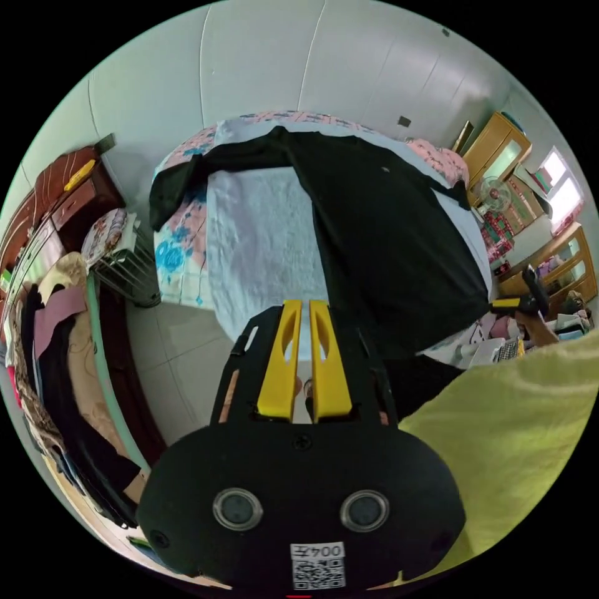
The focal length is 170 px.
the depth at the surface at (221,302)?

12.7 inches or so.

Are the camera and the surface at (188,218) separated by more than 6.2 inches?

Yes

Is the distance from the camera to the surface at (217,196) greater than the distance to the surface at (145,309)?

No

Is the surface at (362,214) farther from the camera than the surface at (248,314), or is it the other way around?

That would be the surface at (362,214).

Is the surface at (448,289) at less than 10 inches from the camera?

No

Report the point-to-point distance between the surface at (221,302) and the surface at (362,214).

Around 16.8 inches.

